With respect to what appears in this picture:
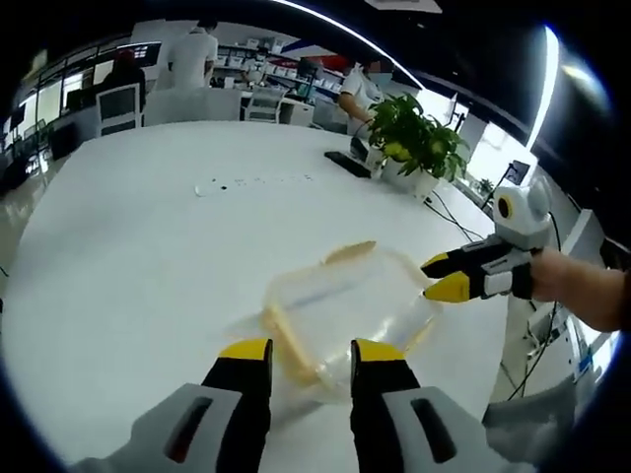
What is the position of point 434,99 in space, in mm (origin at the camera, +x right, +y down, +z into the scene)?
(3112, -3722, 3698)

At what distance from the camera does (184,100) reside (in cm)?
60.7

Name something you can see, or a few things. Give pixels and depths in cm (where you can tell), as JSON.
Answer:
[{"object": "clear plastic food container", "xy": [340, 315]}, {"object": "white table", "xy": [147, 246], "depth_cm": 20.8}]

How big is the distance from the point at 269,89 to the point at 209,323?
322.2 centimetres

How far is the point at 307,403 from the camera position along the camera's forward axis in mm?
149

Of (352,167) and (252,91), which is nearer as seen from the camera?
(352,167)

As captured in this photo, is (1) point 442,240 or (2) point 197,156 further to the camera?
(1) point 442,240

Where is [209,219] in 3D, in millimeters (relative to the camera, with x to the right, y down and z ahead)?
(-154, -37, 282)

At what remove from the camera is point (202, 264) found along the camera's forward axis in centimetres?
22.4

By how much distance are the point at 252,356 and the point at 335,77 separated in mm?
6144

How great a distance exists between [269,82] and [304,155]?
16.587ft

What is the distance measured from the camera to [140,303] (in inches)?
6.22

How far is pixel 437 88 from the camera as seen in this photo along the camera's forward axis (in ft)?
11.49

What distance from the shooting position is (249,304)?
210mm

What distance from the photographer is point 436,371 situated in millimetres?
202

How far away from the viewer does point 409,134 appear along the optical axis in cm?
52.7

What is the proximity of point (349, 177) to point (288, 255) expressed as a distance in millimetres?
391

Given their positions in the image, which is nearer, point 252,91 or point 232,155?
point 232,155
